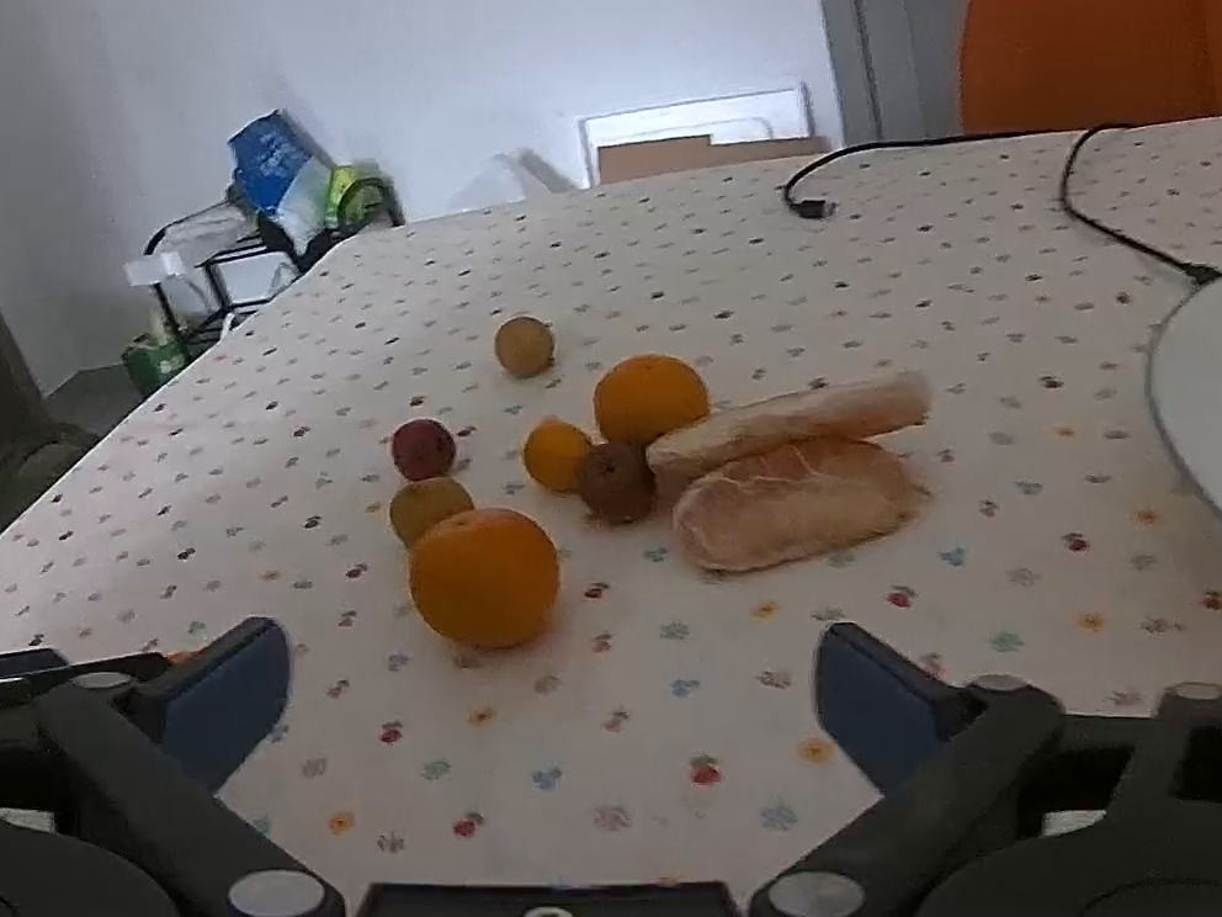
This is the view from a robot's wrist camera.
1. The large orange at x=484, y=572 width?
1.6 inches
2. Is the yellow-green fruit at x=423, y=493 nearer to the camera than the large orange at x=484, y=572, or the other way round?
the large orange
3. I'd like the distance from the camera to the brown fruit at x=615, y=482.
11.1 inches
